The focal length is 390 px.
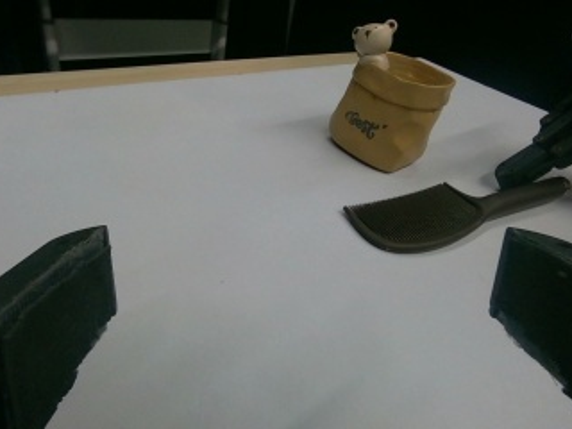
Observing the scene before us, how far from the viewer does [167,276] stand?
0.647ft

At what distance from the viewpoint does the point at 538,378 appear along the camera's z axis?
0.649 ft

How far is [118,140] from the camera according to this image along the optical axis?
0.29m

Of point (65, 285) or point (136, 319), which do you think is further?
point (136, 319)

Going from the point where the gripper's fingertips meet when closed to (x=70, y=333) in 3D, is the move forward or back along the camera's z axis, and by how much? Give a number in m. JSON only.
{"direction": "back", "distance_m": 0.047}

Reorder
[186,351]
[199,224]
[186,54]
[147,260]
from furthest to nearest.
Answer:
[186,54]
[199,224]
[147,260]
[186,351]

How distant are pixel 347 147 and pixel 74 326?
29.2 cm

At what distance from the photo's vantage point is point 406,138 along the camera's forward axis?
1.022ft

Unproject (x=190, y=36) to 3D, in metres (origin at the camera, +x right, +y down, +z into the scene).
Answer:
(-0.432, -0.801, 1.721)

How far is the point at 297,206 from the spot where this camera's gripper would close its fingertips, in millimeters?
156

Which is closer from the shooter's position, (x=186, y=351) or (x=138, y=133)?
(x=186, y=351)

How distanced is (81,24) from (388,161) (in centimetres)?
153.4

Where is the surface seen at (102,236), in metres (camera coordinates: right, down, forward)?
(-0.038, 0.005, 0.078)

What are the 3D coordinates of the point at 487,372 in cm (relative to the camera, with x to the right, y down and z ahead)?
(9.8, 7.8, 19.4)

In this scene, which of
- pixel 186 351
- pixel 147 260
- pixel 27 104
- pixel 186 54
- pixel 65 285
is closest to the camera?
pixel 65 285

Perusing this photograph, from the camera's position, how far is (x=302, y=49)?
5.537 ft

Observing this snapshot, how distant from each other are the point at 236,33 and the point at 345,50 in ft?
2.20

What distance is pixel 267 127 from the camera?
1.152 feet

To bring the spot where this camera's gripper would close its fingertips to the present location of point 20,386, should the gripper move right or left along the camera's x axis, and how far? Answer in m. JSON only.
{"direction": "left", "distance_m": 0.043}

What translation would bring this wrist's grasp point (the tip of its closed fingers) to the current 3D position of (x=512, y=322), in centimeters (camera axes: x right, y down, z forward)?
(4.5, 1.6, -2.7)

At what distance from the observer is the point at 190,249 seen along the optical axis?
21.6 centimetres

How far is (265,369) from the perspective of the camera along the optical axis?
170 mm

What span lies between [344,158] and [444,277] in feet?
0.45

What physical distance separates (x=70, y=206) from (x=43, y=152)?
63 millimetres

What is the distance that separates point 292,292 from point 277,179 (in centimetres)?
10.6

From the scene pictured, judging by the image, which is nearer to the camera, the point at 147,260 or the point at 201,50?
the point at 147,260

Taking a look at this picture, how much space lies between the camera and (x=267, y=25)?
205.4 cm
